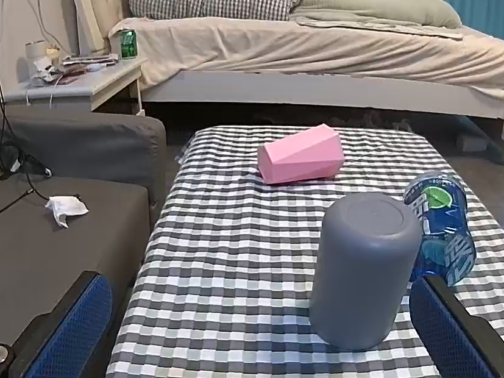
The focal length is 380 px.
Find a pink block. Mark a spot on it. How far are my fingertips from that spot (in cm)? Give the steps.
Where the fingertips would meet: at (258, 268), depth: about 13.1 cm
Pink block: at (311, 153), depth: about 45.2 cm
Ahead = object depth - fingertip depth = 45.2 - 13.1 = 32.1 cm
Right of the fingertips: about 6.4 cm
Down from the fingertips: about -5.6 cm
Total distance = sqrt(ahead^2 + right^2 + down^2) = sqrt(32.1^2 + 6.4^2 + (-5.6)^2) = 33.2 cm
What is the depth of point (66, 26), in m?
1.402
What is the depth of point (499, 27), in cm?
266.4
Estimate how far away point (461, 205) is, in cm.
31.2
